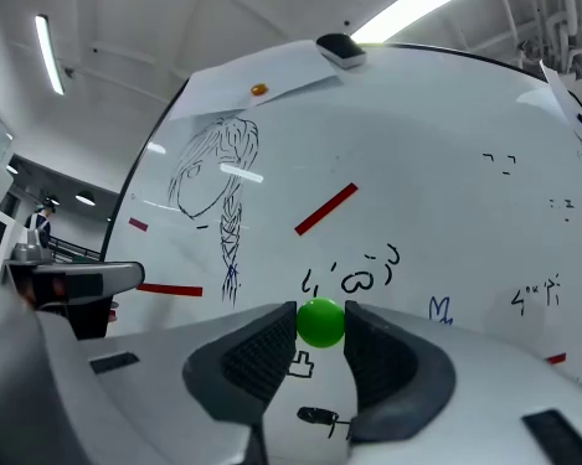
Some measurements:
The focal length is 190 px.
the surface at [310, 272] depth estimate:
6.9 inches
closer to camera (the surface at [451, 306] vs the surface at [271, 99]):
the surface at [451, 306]
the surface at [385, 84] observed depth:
8.7 inches
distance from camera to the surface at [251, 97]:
11.2 inches
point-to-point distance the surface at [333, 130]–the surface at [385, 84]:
5.5 inches
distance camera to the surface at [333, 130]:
8.5 inches
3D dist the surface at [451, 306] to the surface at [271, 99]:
14.7 inches
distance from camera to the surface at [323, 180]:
7.9 inches
